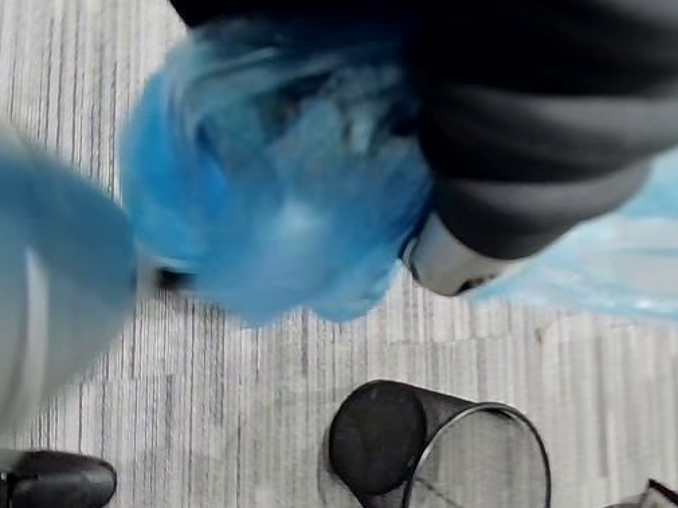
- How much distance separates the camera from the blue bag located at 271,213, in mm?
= 90
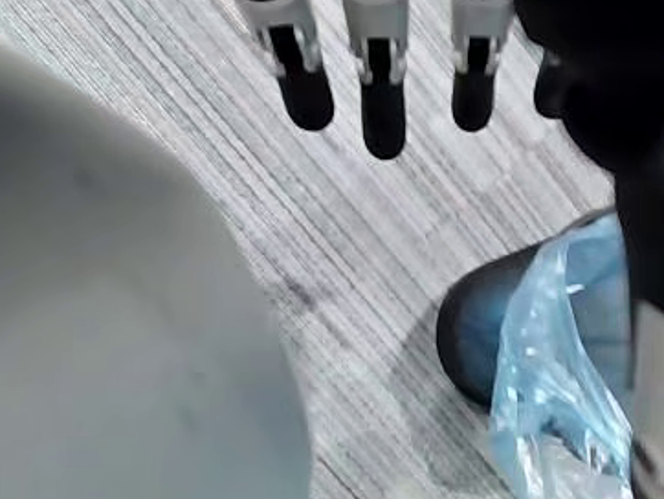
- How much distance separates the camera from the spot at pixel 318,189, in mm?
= 597
